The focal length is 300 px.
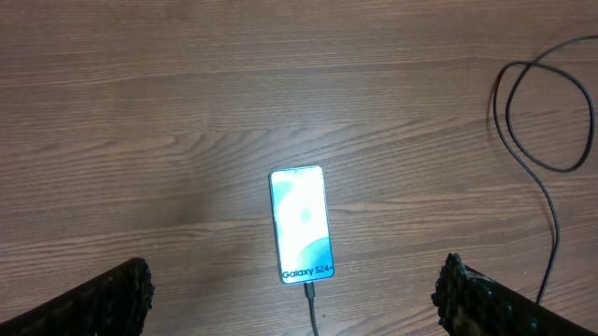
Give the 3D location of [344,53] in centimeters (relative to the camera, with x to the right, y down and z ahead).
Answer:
(7.0, -18.0, 47.5)

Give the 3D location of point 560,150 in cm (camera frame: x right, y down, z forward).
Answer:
(45.0, -3.1, 51.9)

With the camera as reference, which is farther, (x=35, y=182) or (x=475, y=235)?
(x=475, y=235)

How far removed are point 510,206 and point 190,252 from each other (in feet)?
1.65

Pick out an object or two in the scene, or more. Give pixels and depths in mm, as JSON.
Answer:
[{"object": "glowing phone", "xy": [301, 224], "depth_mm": 425}]

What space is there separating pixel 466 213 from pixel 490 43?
0.30 meters

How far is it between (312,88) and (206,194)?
0.22 m

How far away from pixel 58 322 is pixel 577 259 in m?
0.69

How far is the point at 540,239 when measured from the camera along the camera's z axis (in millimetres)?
494

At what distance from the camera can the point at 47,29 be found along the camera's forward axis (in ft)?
1.34

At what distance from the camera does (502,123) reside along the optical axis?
1.662 feet

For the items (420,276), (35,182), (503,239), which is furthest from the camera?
(503,239)

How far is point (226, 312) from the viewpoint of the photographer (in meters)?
0.41

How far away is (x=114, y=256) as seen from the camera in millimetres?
391

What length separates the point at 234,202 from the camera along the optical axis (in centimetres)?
42.2

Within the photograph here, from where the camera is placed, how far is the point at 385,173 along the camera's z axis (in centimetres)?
46.3

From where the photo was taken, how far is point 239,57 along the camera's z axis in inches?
17.61

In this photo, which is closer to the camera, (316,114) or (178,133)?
(178,133)
